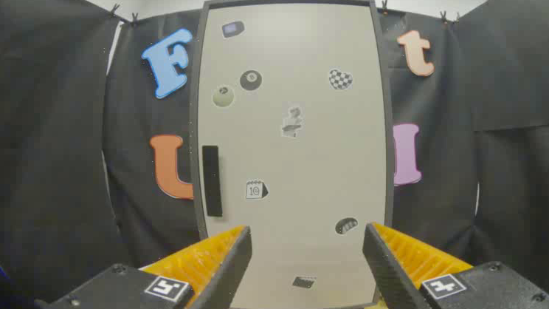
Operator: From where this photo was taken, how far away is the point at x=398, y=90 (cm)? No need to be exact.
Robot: Approximately 107 centimeters.
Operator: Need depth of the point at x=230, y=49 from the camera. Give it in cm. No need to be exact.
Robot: Approximately 44 centimeters.
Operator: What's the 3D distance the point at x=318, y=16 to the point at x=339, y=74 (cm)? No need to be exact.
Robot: Approximately 16 centimeters.
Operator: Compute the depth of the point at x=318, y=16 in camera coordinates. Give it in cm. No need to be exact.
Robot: Approximately 42 centimeters.
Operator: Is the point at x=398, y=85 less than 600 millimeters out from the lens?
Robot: No.
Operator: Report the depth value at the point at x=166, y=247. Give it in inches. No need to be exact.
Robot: Approximately 43 inches.
